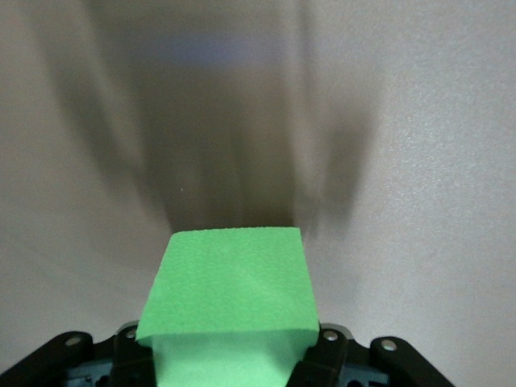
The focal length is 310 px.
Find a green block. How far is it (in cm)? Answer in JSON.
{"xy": [228, 320], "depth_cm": 10.3}
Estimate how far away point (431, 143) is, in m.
0.124
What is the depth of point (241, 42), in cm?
12.0
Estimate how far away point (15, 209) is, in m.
0.196
